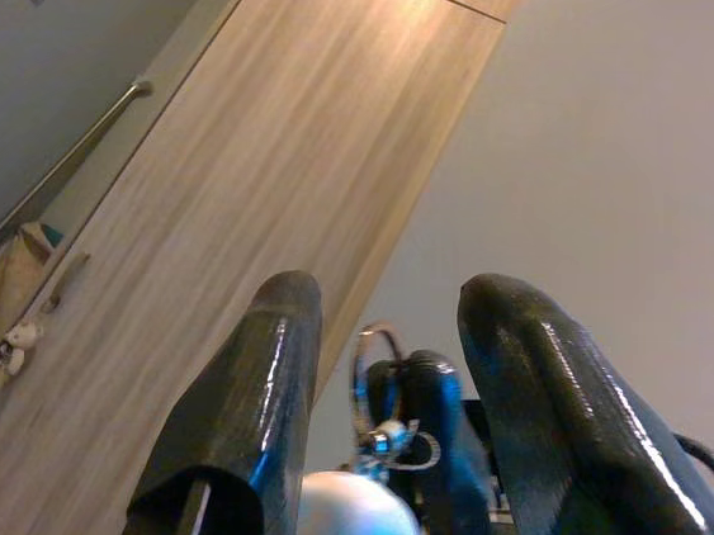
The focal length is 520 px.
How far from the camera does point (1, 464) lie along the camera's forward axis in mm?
778

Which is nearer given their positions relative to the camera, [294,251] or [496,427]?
[496,427]

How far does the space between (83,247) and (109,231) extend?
0.050 metres

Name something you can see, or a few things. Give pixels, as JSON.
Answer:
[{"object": "rail", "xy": [57, 184]}, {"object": "ring", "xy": [372, 380]}]

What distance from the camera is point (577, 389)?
0.212 feet

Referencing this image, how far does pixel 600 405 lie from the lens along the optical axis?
0.063m

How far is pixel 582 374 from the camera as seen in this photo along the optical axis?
6.6 cm

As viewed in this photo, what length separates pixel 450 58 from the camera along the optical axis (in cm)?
100.4

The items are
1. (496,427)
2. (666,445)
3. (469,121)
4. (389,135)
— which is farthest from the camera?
(389,135)

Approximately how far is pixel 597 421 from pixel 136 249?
35.53 inches

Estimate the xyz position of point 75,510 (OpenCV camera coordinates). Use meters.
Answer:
(-0.418, 0.360, 0.771)

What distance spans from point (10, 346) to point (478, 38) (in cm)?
100.1

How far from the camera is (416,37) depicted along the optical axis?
101.3 cm

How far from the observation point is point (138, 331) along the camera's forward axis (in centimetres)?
83.8

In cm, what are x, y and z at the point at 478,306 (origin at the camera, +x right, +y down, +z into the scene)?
(2.2, 0.7, 9.3)

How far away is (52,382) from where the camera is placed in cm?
81.1

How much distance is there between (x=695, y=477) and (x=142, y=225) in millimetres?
919

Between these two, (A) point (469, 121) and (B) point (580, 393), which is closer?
(B) point (580, 393)
